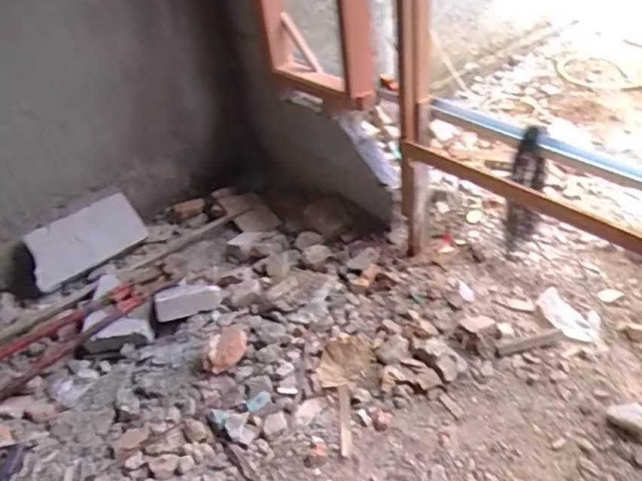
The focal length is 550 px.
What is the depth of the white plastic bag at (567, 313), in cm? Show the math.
Opposite edges: (538, 297), (598, 339)
True size ≈ 23.4 cm
Apparent size = √((598 - 538)² + (339 - 297)²) = 73 px
Depth = focal length · true size / apparent size = 550 · 23.4 / 73 = 176.3 cm
